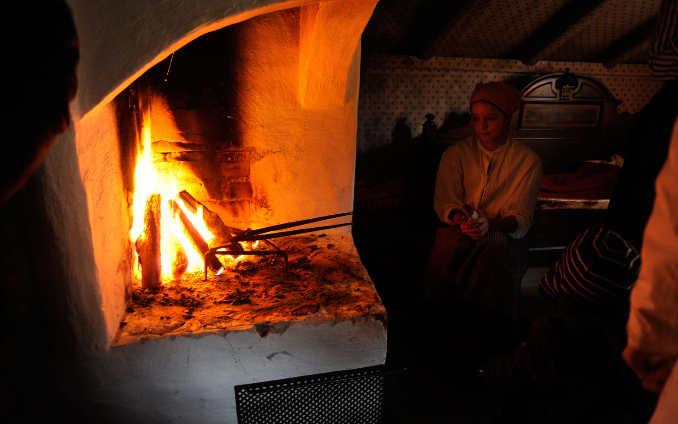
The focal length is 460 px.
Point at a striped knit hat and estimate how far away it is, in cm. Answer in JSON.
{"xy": [595, 270], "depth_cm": 121.7}
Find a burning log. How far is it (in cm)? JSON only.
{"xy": [150, 244], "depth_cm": 160.4}
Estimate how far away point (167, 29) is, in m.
1.138
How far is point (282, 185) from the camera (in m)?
1.928
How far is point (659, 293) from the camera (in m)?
0.804
